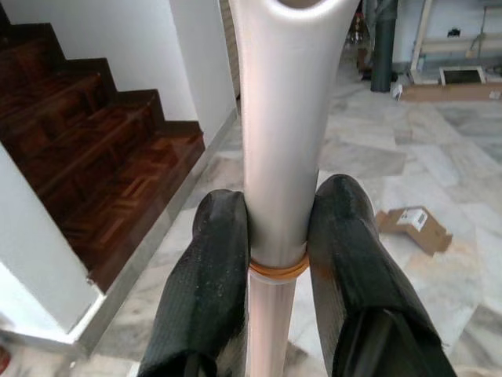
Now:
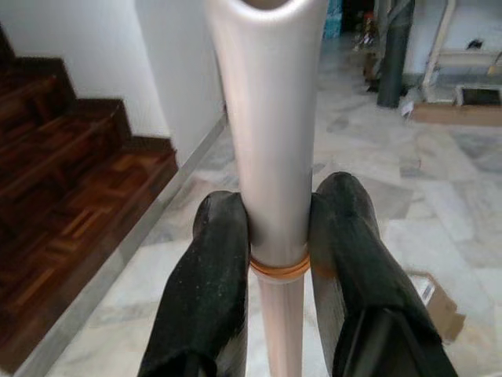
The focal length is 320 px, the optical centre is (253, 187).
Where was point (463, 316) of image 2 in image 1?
[451, 235]
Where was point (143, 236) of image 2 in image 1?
[183, 201]
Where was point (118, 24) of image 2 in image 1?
[156, 26]
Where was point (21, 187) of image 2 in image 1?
[88, 159]
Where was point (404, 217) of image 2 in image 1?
[400, 173]
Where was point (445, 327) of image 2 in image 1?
[437, 244]
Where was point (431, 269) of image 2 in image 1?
[425, 208]
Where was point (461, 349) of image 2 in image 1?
[450, 257]
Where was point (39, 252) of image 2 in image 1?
[108, 208]
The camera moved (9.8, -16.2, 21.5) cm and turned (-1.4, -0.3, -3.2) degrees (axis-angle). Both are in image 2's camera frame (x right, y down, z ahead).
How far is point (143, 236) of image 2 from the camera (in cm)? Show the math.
Same point in image 1: (183, 201)
Lens distortion: small
Corrected for the turn = (183, 201) rotated by (1.4, 0.3, 3.2) degrees = (184, 189)
Parallax in y = 189 - 236 = -47 px
Pixels from centre = 189 - 187 = 2 px
Depth = (focal length * move down - pixels from centre * move ahead) / parallax = (320 * (-16.2) - 2 * 21.5) / (-47) = (-5184 - 43) / (-47) = -5227 / (-47) = 111.2 cm
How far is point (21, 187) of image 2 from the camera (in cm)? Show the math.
Same point in image 1: (88, 159)
Lens distortion: small
Corrected for the turn = (88, 159) rotated by (1.4, 0.3, 3.2) degrees = (92, 142)
Parallax in x = 92 - 21 = 71 px
Pixels from centre = 92 - 253 = -161 px
Depth = (focal length * move right - pixels from centre * move ahead) / parallax = (320 * 9.8 - (-161) * 21.5) / 71 = (3136 - (-3461.5)) / 71 = 6597.5 / 71 = 92.9 cm
